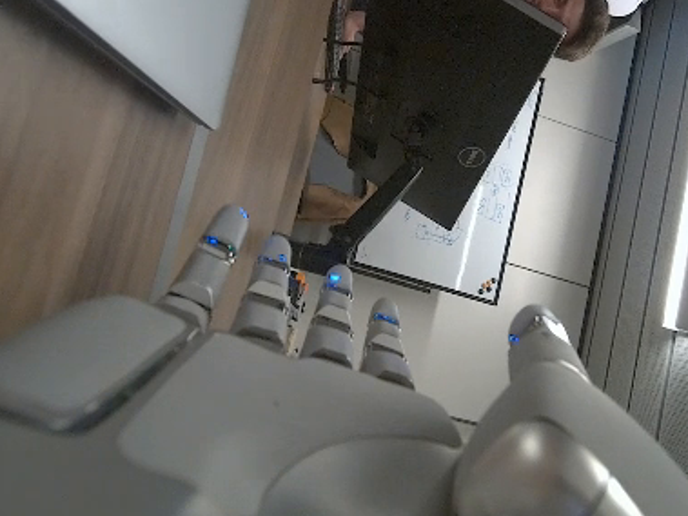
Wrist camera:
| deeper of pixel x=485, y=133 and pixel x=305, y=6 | pixel x=485, y=133 |
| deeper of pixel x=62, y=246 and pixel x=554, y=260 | pixel x=554, y=260 |
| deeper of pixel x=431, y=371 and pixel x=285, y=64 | pixel x=431, y=371 |
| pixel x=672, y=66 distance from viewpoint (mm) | 1808 |
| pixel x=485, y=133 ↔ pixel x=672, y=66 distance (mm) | 1782 |
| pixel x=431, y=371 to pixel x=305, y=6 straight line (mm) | 1996 |
